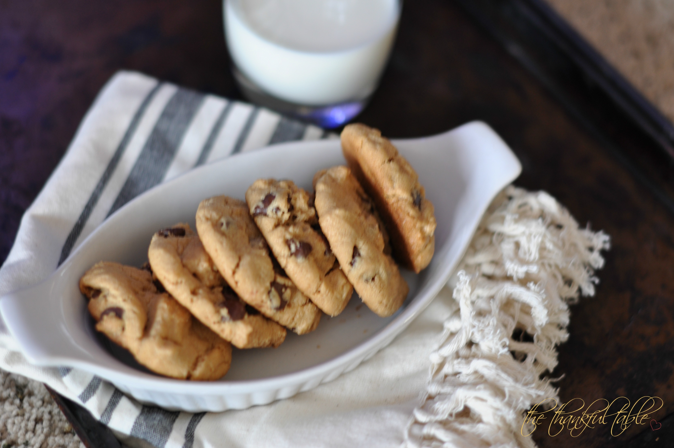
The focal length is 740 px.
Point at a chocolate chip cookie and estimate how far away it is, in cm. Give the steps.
Position in the image: (152, 324)
Endpoints: (85, 274), (221, 375)
Size in pixels = √((221 - 85)² + (375 - 274)²) = 169 px
Physical size ≈ 6.4 cm
Depth = focal length · physical size / size in pixels = 740 · 6.4 / 169 = 28.0 cm
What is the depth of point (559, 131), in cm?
42.4
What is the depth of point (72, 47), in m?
0.428
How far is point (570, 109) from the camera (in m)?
0.433
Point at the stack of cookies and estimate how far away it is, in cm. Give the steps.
Position in the image: (268, 262)
Endpoints: (104, 332), (424, 197)
Size in pixels = √((424 - 104)² + (332 - 197)²) = 347 px
Physical size ≈ 13.8 cm
Depth = focal length · physical size / size in pixels = 740 · 13.8 / 347 = 29.4 cm
